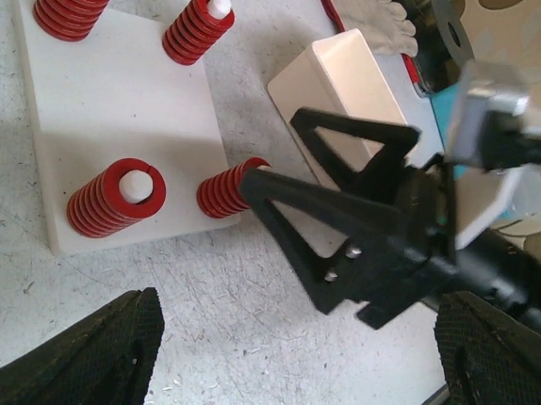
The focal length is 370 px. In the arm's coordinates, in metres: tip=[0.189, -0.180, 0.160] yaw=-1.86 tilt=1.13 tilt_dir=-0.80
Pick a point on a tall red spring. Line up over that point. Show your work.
Tall red spring: at (72, 0)
Where the gripper would land: (94, 338)
Offset right in the picture ≈ -0.066 m
Offset up in the picture ≈ 0.154 m
Picture right, in the arm's axes = (cos(yaw), sin(yaw)) = (cos(-1.86), sin(-1.86)) = (-0.285, -0.958)
Picture up, in the arm's axes = (-sin(yaw), cos(yaw)) = (0.958, -0.285)
Move = offset right × picture right + offset up × picture up = -0.066 × (-0.285, -0.958) + 0.154 × (0.958, -0.285) = (0.166, 0.019) m
Target = tip + move = (0.189, -0.180) + (0.166, 0.019) = (0.355, -0.161) m
Length of the move = √(0.166² + 0.019²) = 0.167 m
Already lined up (within 0.02 m)? 0.167 ≥ 0.02, so no
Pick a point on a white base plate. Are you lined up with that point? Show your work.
White base plate: at (109, 98)
Where the gripper would land: (94, 338)
Offset right in the picture ≈ -0.027 m (as if seen from straight overhead; perspective puts the point's pixel right of the landing spot)
Offset up in the picture ≈ 0.137 m
Picture right, in the arm's axes = (cos(yaw), sin(yaw)) = (cos(-1.86), sin(-1.86)) = (-0.285, -0.958)
Picture up, in the arm's axes = (-sin(yaw), cos(yaw)) = (0.958, -0.285)
Move = offset right × picture right + offset up × picture up = -0.027 × (-0.285, -0.958) + 0.137 × (0.958, -0.285) = (0.139, -0.013) m
Target = tip + move = (0.189, -0.180) + (0.139, -0.013) = (0.328, -0.193) m
Length of the move = √(0.139² + (-0.013)²) = 0.140 m
Lined up (within 0.02 m)? 0.140 ≥ 0.02, so no
